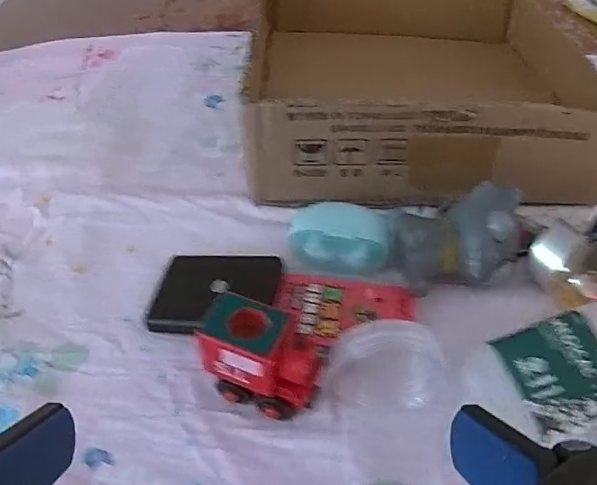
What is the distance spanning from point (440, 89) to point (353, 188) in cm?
16.1

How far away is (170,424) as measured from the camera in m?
0.257

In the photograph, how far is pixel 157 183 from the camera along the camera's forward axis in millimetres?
378

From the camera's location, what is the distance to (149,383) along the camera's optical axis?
0.896ft

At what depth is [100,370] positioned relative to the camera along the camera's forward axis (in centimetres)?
27.6

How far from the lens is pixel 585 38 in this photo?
0.598m

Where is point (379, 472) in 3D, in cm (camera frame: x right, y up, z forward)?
(3.8, -10.3, 24.3)

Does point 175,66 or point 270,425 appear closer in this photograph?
point 270,425

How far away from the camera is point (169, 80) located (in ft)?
1.565

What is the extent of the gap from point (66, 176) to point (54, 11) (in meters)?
0.366

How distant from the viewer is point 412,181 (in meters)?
0.353

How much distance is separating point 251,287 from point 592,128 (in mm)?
231

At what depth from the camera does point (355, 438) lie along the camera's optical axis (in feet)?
0.834

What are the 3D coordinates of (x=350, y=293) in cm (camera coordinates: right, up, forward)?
(2.8, -2.7, 30.4)

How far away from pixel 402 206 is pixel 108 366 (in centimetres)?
20.5

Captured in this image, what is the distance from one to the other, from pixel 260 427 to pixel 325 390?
0.121 feet

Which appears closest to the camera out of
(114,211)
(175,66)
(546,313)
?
(546,313)

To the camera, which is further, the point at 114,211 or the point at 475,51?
the point at 475,51

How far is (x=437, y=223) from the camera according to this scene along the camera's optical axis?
302 millimetres

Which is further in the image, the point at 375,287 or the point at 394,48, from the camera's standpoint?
the point at 394,48

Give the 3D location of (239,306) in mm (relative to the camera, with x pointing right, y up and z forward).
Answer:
(-26, -28, 249)

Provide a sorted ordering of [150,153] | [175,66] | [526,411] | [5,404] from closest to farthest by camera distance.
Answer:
1. [526,411]
2. [5,404]
3. [150,153]
4. [175,66]

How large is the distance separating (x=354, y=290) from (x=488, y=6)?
360 millimetres
